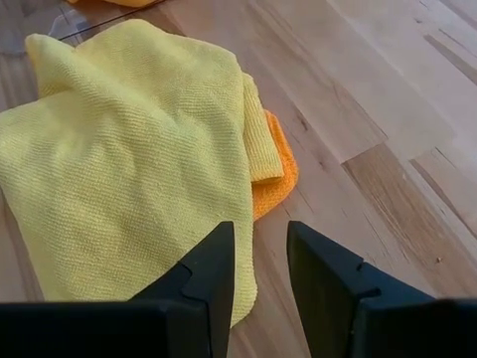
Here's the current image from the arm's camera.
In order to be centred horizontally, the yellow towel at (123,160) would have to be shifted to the right.
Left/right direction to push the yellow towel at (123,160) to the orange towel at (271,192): right.
